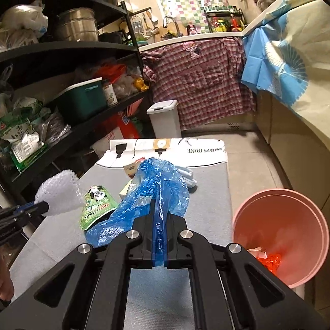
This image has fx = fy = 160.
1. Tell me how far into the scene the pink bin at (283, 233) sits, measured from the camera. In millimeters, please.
Approximately 328 mm.
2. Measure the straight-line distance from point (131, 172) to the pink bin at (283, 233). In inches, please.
Approximately 18.8 in.
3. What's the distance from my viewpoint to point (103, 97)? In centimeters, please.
Approximately 68.8 cm.
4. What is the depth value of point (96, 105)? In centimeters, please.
Approximately 64.0 cm.
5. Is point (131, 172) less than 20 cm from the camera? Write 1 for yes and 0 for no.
0
